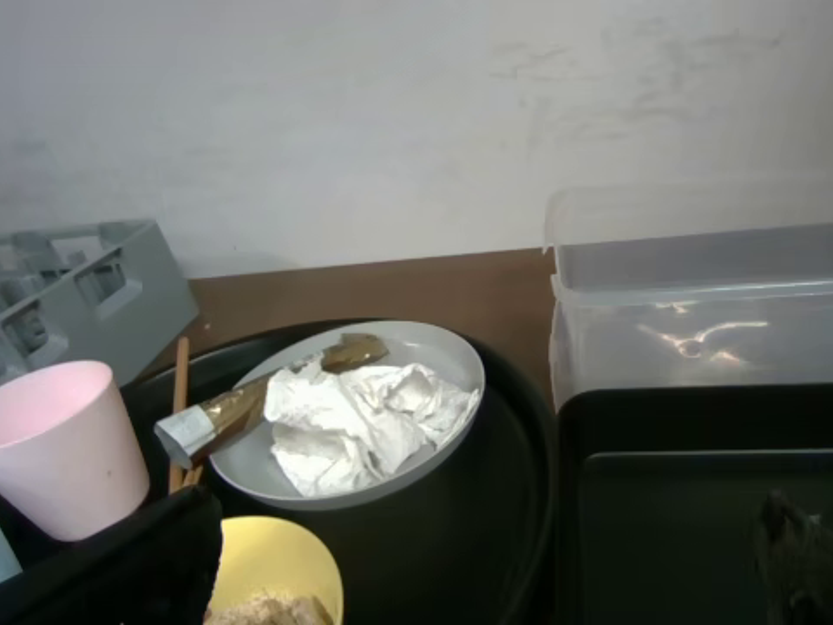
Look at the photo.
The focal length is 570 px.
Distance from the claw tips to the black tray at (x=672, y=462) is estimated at 0.25 metres.
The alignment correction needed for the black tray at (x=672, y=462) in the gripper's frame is 0.11 metres to the right and 0.14 metres down.
